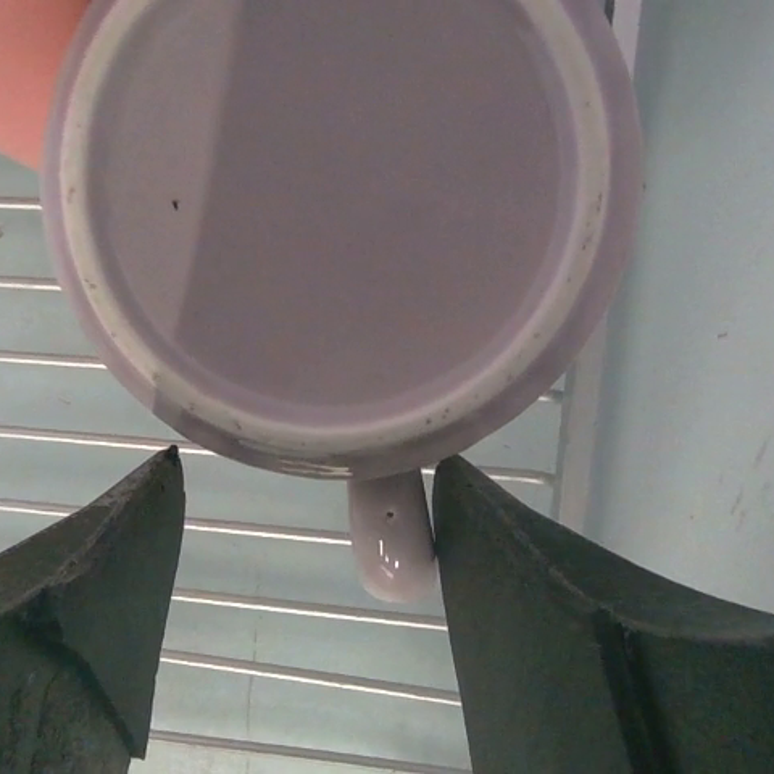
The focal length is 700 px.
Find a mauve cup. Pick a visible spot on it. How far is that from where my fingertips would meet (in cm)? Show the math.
Where the fingertips would meet: pixel (306, 466), depth ≈ 14.9 cm
Mauve cup: pixel (344, 170), depth ≈ 10.6 cm
Forward = object depth - fingertip depth = 10.6 - 14.9 = -4.3 cm
Right of the fingertips ≈ 0.6 cm
Down from the fingertips ≈ -5.0 cm
Straight-line distance = √(forward² + right² + down²) = √((-4.3)² + 0.6² + (-5.0)²) = 6.6 cm
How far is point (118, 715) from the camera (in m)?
0.099
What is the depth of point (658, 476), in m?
0.236
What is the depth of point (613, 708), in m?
0.061
